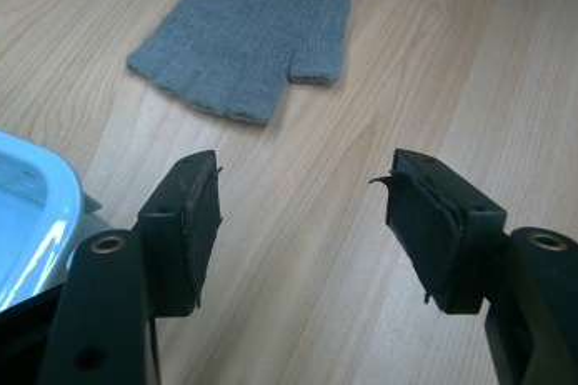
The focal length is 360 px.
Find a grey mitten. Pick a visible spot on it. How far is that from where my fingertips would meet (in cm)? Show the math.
Where the fingertips would meet: pixel (312, 191), depth ≈ 11.2 cm
Grey mitten: pixel (244, 37), depth ≈ 21.3 cm
Ahead = object depth - fingertip depth = 21.3 - 11.2 = 10.1 cm
Right of the fingertips ≈ -3.1 cm
Down from the fingertips ≈ -8.9 cm
Straight-line distance = sqrt(ahead^2 + right^2 + down^2) = sqrt(10.1^2 + (-3.1)^2 + (-8.9)^2) = 13.8 cm
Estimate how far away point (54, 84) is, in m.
0.20
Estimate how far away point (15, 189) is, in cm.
15.8
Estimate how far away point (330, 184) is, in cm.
18.8
